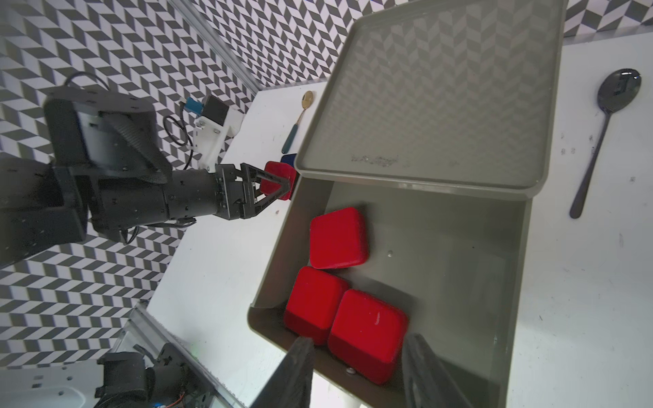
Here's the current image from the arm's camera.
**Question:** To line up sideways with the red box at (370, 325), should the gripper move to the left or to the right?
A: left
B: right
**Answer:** B

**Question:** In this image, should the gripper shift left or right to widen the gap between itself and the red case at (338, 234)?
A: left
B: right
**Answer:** B

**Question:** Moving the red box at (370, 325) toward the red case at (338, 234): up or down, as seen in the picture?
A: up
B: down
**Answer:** A

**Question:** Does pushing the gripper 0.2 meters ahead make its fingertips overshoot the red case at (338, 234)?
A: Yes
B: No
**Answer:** A

